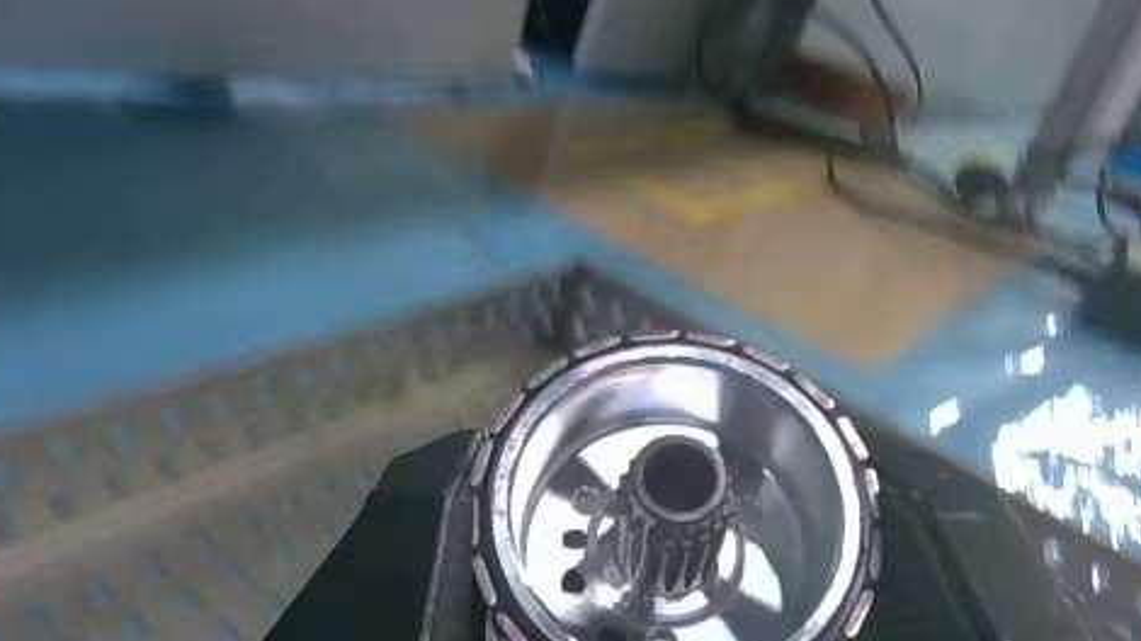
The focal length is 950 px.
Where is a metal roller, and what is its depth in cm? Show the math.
Position in the image: (676, 491)
Edges: (477, 550), (875, 535)
Apparent span = √((875 - 477)² + (550 - 535)²) = 398 px
True span ≈ 3.6 cm
Depth = focal length · true span / apparent span = 950 · 3.6 / 398 = 8.6 cm
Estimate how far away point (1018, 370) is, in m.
0.51
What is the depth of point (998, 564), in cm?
7.3
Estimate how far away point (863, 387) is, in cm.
43.6
